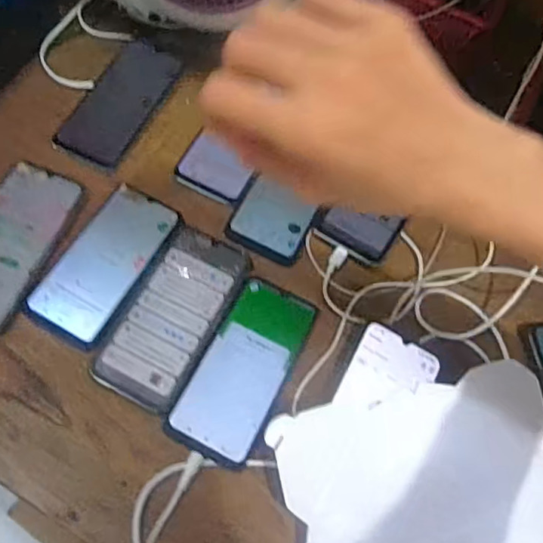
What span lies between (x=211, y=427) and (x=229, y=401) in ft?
0.09

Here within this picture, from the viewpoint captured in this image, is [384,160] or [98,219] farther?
[98,219]

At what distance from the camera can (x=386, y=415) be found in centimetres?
46.2

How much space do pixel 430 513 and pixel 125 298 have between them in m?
0.32

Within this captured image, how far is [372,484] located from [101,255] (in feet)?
1.01

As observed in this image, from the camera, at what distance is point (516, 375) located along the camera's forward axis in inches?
18.99

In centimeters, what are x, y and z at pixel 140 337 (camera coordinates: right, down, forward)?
(-11.6, 5.9, 47.3)

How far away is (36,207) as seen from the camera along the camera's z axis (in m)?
0.51

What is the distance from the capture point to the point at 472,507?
45.9cm

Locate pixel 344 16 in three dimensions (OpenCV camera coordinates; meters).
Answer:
(0.029, -0.102, 0.224)

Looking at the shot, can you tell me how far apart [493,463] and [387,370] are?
0.11 m

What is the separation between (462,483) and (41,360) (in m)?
0.37

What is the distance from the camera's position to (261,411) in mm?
456

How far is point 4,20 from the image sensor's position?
548 millimetres

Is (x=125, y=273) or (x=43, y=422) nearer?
(x=43, y=422)

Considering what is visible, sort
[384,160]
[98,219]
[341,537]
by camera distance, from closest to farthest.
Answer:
1. [384,160]
2. [341,537]
3. [98,219]

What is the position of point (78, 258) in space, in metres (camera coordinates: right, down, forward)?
(-0.181, -0.012, 0.497)

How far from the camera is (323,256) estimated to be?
1.756 feet

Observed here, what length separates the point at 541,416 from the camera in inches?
19.06

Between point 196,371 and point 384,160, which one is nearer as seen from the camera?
point 384,160

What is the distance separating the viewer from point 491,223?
242mm

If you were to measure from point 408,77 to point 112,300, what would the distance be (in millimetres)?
343

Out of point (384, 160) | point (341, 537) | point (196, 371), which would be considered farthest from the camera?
point (196, 371)
